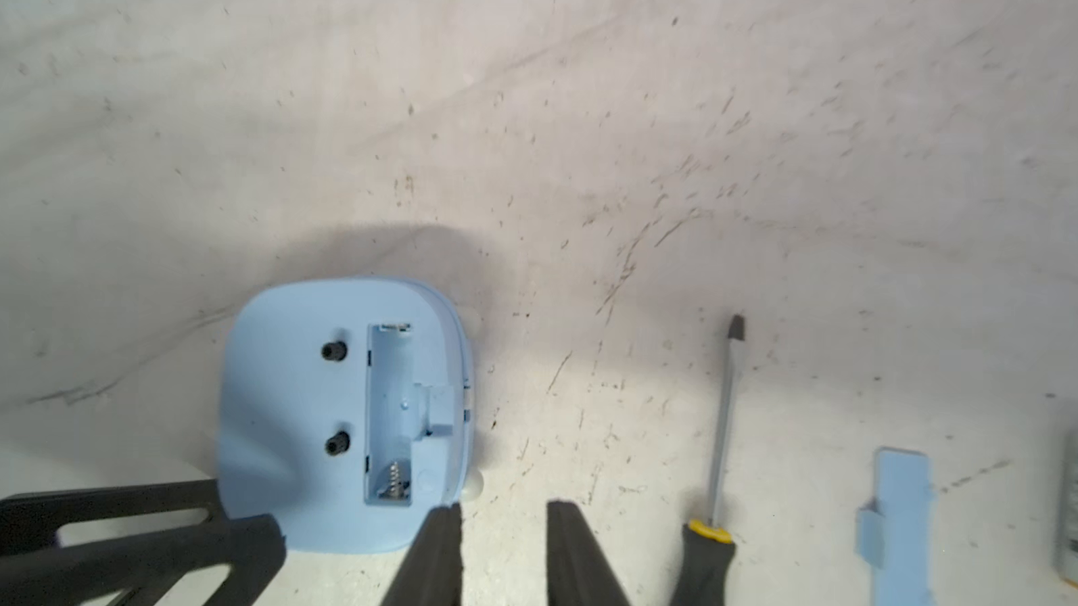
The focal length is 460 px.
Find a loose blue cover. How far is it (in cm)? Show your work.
Location: (898, 542)
Edge pixels: (856, 541), (929, 542)
Span in the image = √((929 - 856)² + (542 - 541)²) = 73 px
True span ≈ 2.5 cm
Depth = focal length · true span / span in the image = 460 · 2.5 / 73 = 15.8 cm
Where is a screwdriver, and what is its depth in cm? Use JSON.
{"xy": [711, 506], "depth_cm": 17.3}
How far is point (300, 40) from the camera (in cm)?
23.0
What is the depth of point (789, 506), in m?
0.170
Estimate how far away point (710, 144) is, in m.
0.193
